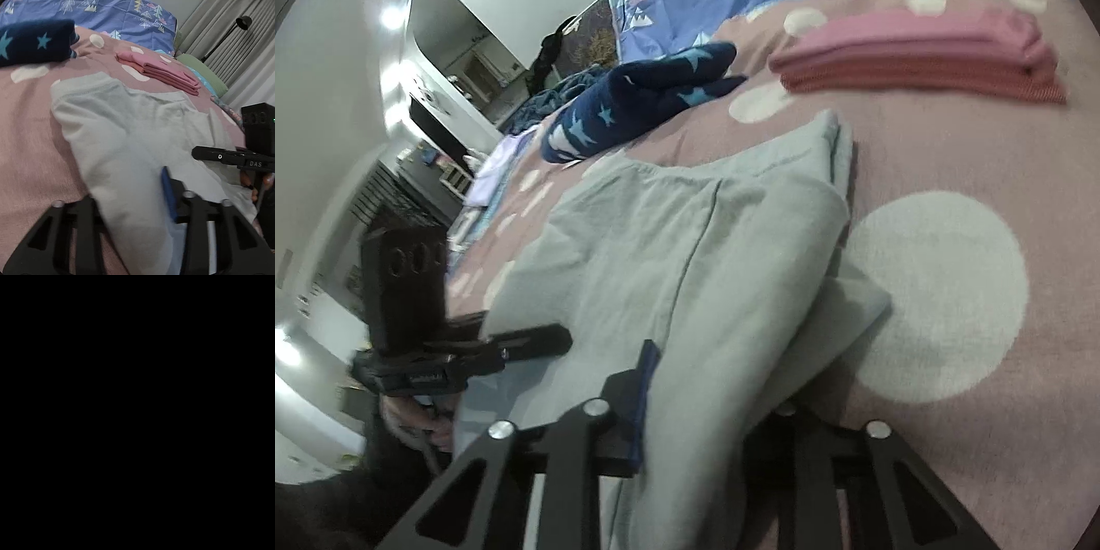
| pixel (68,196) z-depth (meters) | 0.078 |
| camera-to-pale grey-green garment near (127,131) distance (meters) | 0.126 |
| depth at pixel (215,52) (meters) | 0.877 |
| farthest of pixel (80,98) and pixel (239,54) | pixel (239,54) |
